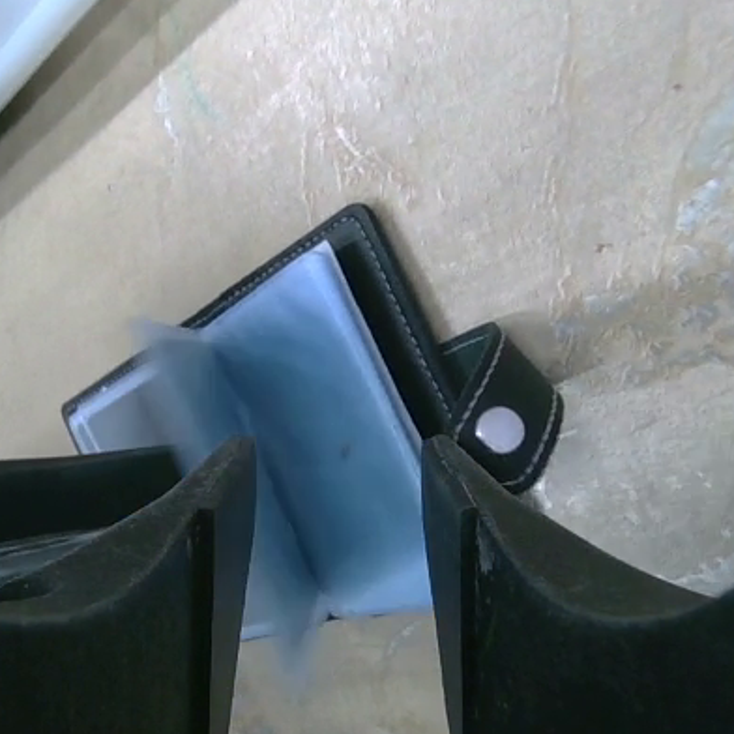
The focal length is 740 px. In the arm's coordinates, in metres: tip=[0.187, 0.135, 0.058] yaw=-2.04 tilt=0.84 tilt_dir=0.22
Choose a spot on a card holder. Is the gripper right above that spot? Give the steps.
Card holder: pixel (470, 388)
Spot straight below the gripper: (430, 404)
Error right in the picture ≈ 0.015 m
Error up in the picture ≈ 0.009 m
Picture right, in the arm's axes = (cos(yaw), sin(yaw)) = (cos(-2.04), sin(-2.04)) = (-0.452, -0.892)
Picture up, in the arm's axes = (-sin(yaw), cos(yaw)) = (0.892, -0.452)
Move = error right · picture right + error up · picture up = 0.015 · (-0.452, -0.892) + 0.009 · (0.892, -0.452) = (0.001, -0.017) m
New position = tip + move = (0.187, 0.135) + (0.001, -0.017) = (0.188, 0.118) m
Distance to move = √(0.001² + (-0.017)²) = 0.017 m
Lined up (within 0.02 m)? 0.017 < 0.02, so yes
